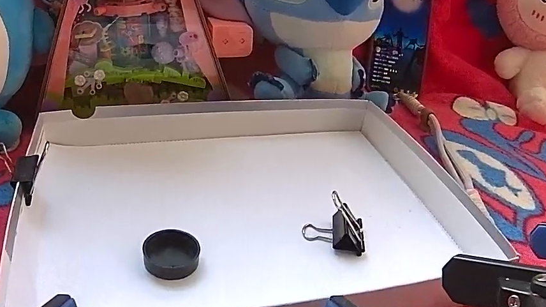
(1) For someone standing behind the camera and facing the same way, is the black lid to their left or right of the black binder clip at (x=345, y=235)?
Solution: left
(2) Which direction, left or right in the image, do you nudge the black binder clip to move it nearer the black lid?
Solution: left
